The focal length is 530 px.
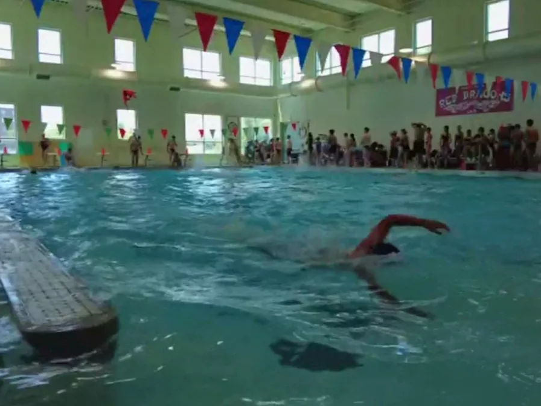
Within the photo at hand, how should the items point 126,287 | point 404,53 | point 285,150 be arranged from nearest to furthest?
point 126,287, point 404,53, point 285,150

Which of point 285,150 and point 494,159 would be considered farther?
point 285,150

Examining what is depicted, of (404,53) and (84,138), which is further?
(84,138)

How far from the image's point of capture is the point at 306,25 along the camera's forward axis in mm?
21109

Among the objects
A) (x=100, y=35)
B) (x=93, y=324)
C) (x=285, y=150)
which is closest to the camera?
(x=93, y=324)

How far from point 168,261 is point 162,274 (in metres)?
0.41

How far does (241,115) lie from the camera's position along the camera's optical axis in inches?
960

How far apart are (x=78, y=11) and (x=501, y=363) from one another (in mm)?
5731

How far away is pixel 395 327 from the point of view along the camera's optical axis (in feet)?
7.74

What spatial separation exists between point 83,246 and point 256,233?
1554 millimetres

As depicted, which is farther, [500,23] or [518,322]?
[500,23]

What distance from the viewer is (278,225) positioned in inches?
226

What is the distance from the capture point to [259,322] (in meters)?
2.50

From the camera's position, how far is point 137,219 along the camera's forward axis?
243 inches

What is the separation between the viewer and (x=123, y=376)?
1.91 meters

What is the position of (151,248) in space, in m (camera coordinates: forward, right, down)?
(4.41, -0.97, 0.37)

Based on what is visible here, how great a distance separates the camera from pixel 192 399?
177 cm

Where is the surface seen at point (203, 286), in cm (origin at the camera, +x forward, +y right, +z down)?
(316, -40, 49)

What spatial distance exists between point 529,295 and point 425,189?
7177mm

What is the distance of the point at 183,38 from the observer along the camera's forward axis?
2218 centimetres

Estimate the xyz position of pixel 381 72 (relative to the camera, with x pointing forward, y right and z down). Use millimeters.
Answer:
(18037, 3843, -4485)

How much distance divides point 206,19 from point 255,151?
1672cm

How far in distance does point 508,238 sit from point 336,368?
3328 millimetres
